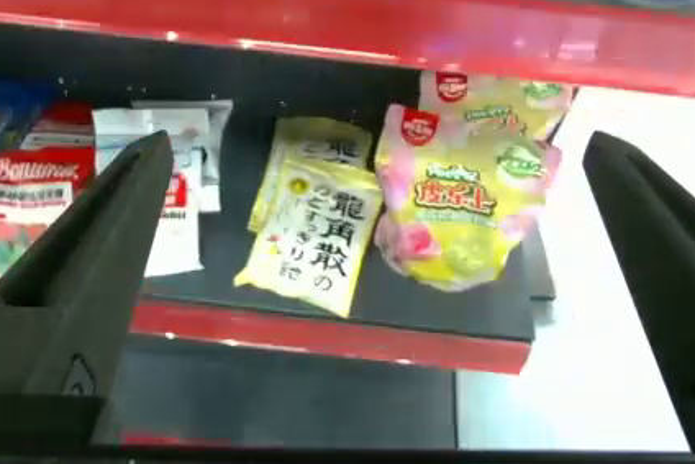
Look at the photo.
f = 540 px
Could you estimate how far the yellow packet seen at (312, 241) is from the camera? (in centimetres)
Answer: 62.0 centimetres
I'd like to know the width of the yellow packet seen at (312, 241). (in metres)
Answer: 0.116 metres
